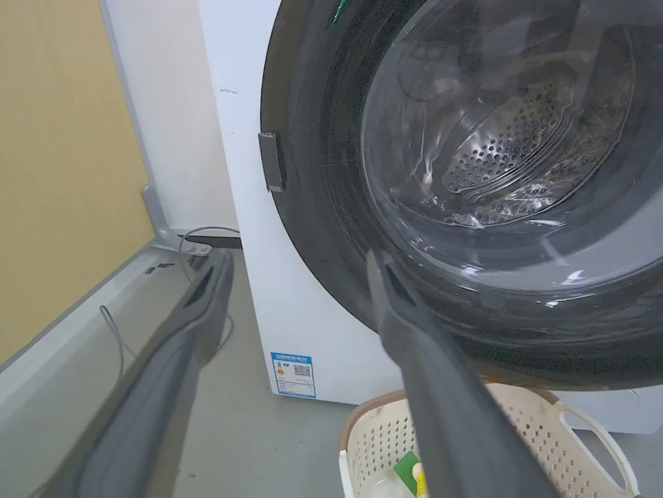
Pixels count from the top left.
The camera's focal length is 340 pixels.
* **foreground pick, point (x=333, y=106) vs point (x=132, y=30):** point (x=333, y=106)
* **foreground pick, point (x=188, y=137) vs point (x=462, y=195):** point (x=462, y=195)
* **foreground pick, point (x=87, y=185) vs point (x=640, y=368):** point (x=640, y=368)
* **point (x=131, y=294) z distance from camera (cm):** 93.5
